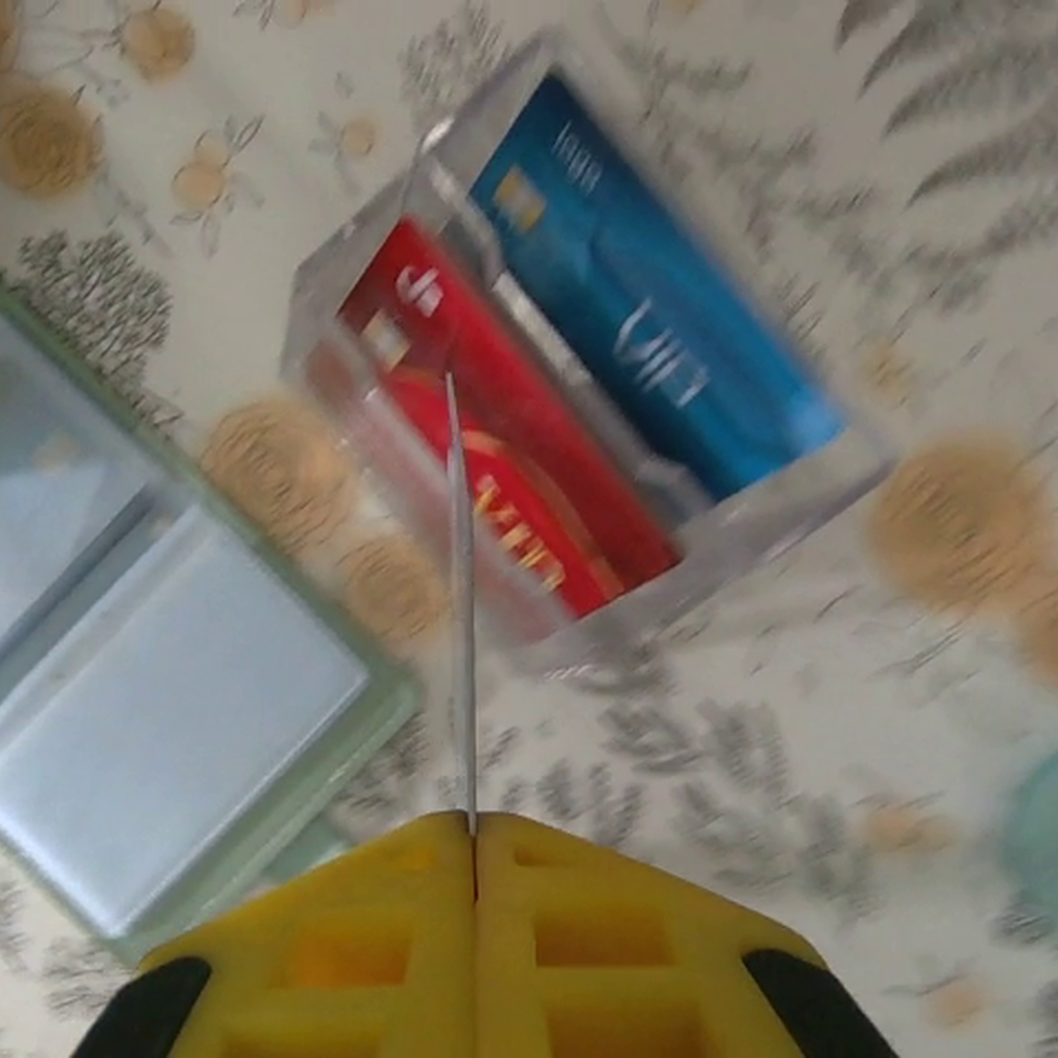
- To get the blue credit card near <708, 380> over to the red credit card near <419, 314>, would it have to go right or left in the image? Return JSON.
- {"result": "left"}
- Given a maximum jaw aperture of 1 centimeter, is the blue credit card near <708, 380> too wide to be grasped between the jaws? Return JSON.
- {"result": true}
